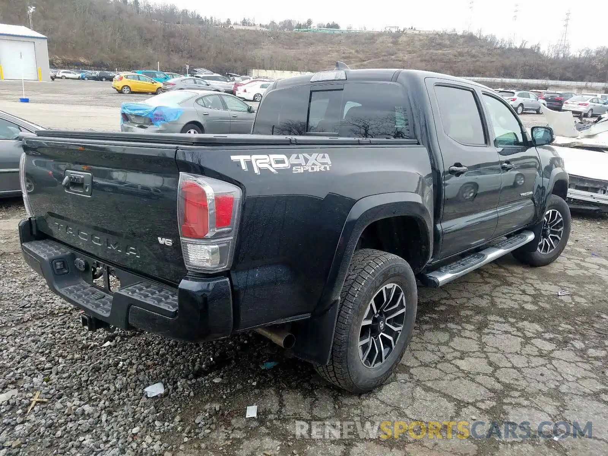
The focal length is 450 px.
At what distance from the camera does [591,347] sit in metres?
3.46

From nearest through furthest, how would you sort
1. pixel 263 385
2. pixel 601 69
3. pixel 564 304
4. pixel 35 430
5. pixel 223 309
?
pixel 223 309
pixel 35 430
pixel 263 385
pixel 564 304
pixel 601 69

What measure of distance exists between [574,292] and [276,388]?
134 inches

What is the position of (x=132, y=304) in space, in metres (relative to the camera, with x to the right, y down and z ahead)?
(-0.81, 0.36, 2.12)

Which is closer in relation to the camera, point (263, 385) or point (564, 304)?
point (263, 385)

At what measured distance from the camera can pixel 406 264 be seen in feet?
9.12

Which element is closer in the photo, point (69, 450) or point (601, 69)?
point (69, 450)

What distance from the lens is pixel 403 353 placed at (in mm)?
2904

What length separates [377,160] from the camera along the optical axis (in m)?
2.61

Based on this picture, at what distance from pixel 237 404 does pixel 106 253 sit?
44.5 inches

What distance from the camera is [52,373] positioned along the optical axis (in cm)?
285

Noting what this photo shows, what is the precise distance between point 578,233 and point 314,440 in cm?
619

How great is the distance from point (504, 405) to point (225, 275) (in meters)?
1.91

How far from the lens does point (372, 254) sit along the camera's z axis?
2.68 meters

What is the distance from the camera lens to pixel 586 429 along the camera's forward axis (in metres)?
2.53

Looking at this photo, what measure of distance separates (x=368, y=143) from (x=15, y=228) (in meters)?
5.12

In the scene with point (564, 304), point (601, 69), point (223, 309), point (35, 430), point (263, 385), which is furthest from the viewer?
point (601, 69)

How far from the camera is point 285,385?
2.81 metres

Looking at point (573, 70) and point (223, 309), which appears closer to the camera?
point (223, 309)

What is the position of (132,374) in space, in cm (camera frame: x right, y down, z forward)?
(-110, 94, 287)

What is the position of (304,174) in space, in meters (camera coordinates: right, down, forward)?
(0.00, -0.26, 2.18)

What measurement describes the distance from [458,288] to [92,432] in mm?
3493

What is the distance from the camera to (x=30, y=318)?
3.53m
